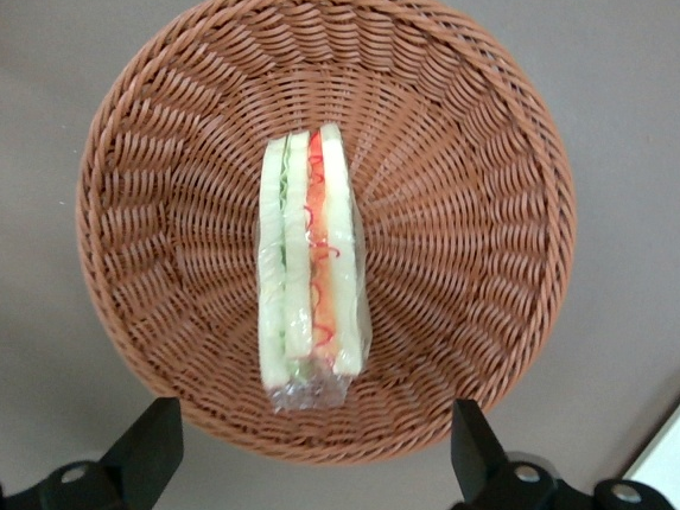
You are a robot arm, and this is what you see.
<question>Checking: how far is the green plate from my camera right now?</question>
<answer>I can't tell, because I don't see any green plate.</answer>
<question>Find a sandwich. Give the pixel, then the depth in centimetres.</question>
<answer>x=310, y=276, 22.6 centimeters</answer>
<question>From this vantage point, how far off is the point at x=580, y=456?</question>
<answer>Maybe 35.0 centimeters.</answer>
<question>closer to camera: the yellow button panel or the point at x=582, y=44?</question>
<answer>There isn't a yellow button panel in this view.</answer>
